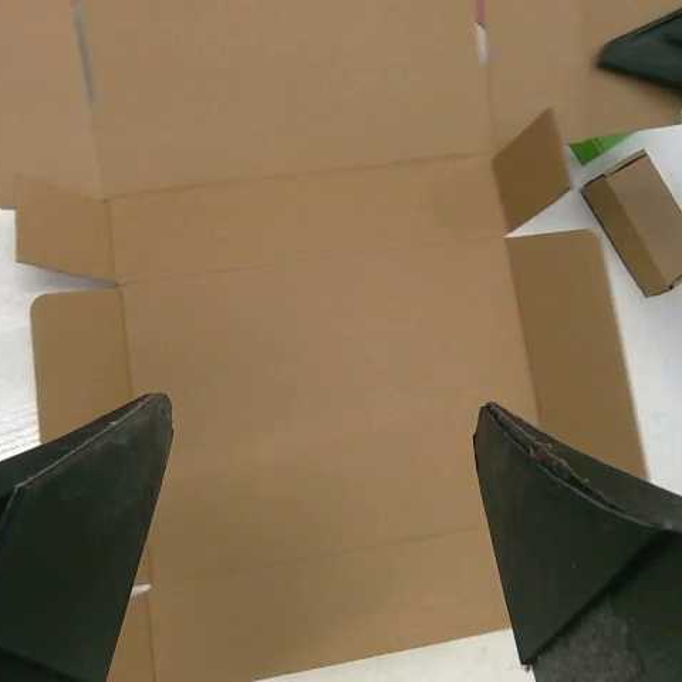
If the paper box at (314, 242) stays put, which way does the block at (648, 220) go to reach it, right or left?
left
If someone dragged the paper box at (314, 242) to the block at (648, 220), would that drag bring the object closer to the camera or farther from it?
farther
